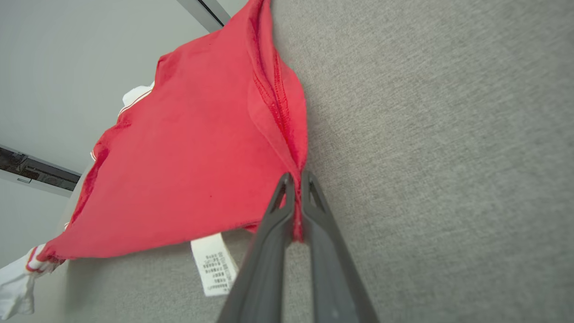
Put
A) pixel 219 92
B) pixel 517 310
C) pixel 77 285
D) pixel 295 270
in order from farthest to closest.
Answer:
pixel 77 285 > pixel 219 92 > pixel 295 270 > pixel 517 310

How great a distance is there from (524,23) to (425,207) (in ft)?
0.34

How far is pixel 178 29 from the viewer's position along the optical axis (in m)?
0.64

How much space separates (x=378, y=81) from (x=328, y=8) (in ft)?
0.35

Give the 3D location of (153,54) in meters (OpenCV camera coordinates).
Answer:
(-0.406, -0.326, 0.680)

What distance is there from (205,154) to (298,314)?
13.2 centimetres

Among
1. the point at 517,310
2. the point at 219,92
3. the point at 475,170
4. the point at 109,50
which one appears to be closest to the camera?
the point at 517,310

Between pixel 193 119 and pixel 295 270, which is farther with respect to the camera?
pixel 193 119

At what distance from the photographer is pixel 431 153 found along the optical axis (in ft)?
0.34

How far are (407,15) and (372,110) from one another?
0.07 metres

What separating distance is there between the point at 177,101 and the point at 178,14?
521 mm

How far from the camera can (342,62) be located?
0.16 metres

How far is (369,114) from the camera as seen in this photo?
0.425 feet

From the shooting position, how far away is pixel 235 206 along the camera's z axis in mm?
150

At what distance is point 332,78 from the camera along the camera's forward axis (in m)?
0.15

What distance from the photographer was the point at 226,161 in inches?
6.70

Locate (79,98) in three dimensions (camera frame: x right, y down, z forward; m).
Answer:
(-0.721, -0.217, 0.761)

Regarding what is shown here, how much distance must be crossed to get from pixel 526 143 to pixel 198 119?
0.22m

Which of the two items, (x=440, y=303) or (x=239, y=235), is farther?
(x=239, y=235)

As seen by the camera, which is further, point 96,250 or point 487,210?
point 96,250

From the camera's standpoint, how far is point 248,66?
20.1 cm

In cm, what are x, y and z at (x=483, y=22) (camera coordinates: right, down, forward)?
(10.3, -7.3, 11.3)

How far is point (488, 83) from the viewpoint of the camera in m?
0.10
